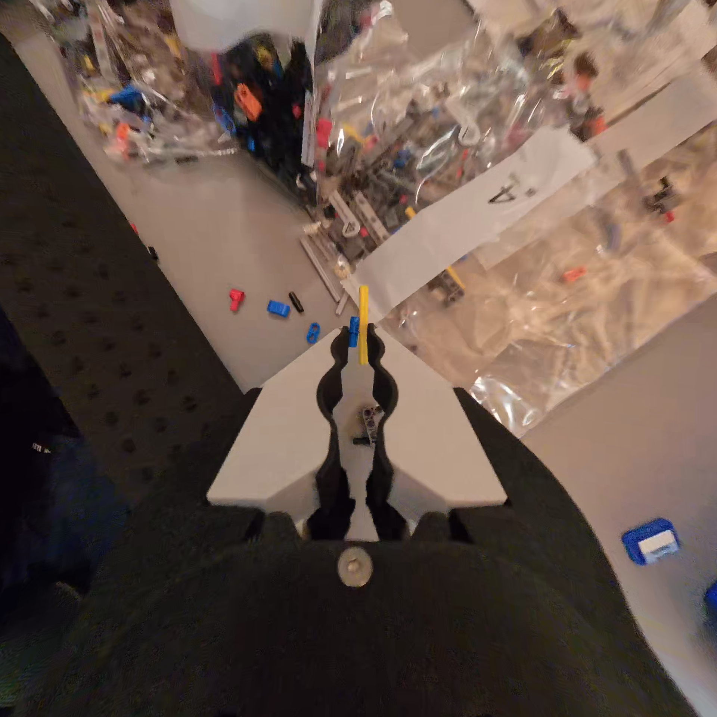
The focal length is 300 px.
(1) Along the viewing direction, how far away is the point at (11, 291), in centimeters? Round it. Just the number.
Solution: 20
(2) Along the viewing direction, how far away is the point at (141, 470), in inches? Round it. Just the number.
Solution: 8
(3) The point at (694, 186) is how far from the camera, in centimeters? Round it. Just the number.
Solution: 23
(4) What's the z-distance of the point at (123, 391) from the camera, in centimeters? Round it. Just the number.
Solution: 20
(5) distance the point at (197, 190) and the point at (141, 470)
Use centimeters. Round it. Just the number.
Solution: 21
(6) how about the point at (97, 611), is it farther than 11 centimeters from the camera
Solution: no
